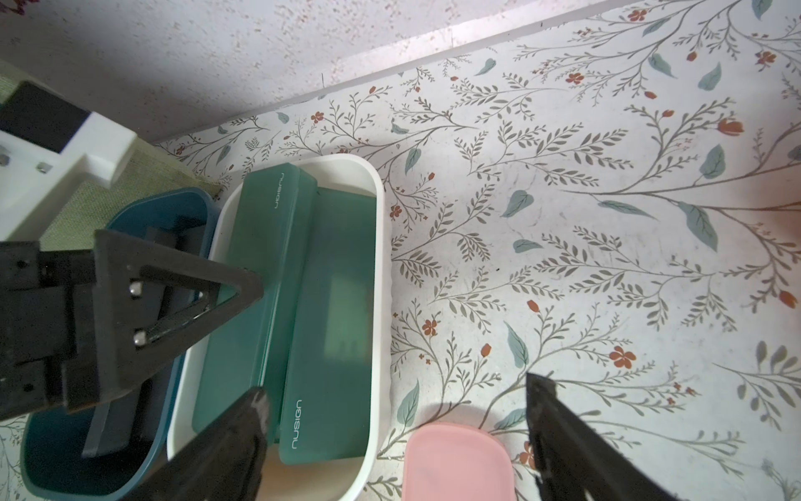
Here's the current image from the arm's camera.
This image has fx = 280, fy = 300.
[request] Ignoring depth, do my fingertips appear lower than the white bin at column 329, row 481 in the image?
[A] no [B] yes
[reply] [A] no
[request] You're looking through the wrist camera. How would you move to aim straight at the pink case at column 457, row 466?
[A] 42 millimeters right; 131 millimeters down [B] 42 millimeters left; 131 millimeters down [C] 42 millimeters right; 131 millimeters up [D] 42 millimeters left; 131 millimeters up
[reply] [A] 42 millimeters right; 131 millimeters down
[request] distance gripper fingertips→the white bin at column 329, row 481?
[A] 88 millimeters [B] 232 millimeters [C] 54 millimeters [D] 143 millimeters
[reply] [D] 143 millimeters
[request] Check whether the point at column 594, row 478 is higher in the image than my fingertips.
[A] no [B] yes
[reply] [A] no
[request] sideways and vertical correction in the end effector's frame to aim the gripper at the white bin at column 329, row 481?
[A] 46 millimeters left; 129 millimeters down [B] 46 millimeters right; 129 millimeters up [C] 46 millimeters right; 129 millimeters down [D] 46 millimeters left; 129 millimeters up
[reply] [A] 46 millimeters left; 129 millimeters down
